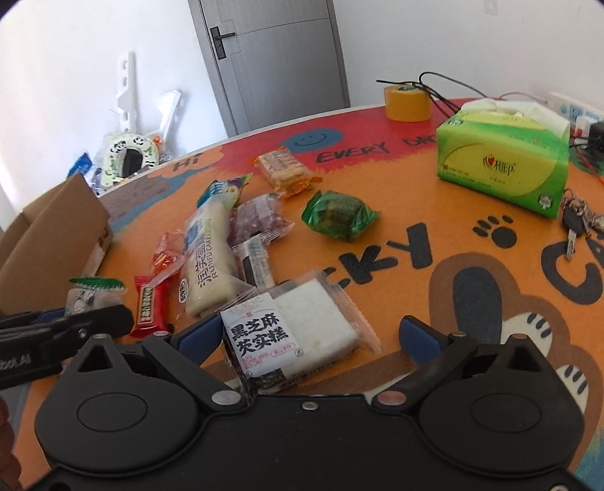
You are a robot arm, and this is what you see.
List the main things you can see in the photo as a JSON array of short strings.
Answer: ["table", "wrapped snacks", "tissue box", "roll of tape", "cardboard box", "keys", "cables", "door", "black gripper"]
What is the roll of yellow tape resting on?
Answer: The painted table
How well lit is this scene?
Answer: The scene is brightly lit, and the things on the table are easy to see.
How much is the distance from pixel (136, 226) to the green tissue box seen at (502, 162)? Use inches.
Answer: 16.2 in
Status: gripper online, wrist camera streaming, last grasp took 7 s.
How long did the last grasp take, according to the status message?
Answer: 7 s
